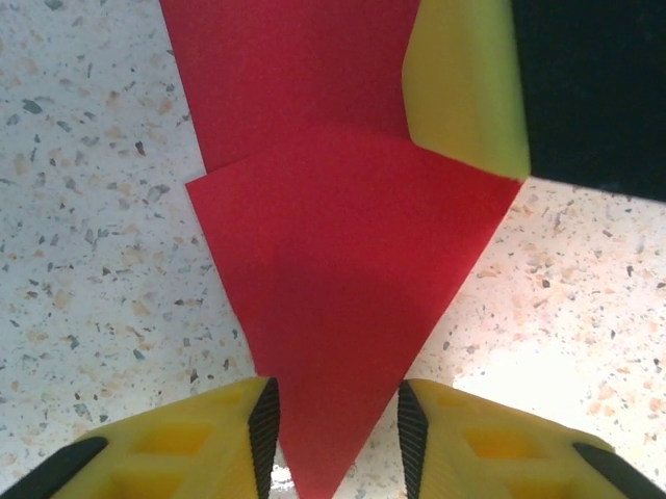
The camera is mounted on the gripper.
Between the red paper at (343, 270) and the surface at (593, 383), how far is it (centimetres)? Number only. 7.2
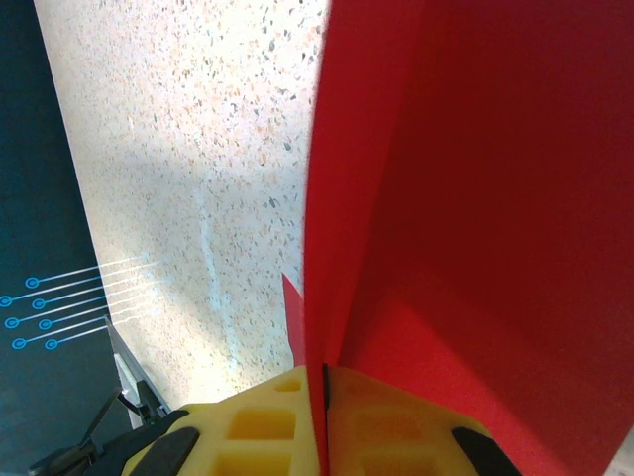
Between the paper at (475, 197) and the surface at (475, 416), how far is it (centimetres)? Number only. 5.9
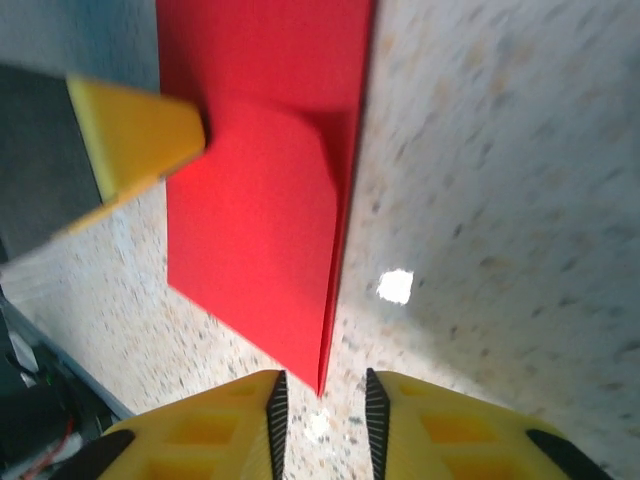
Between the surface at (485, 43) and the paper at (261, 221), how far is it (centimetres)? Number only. 8.2
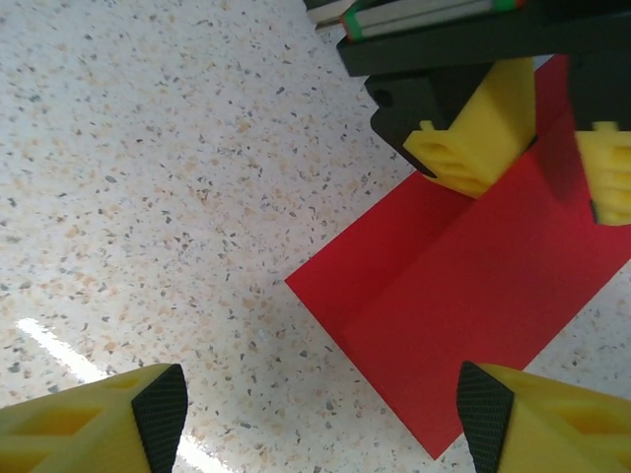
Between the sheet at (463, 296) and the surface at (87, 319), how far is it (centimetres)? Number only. 15.3
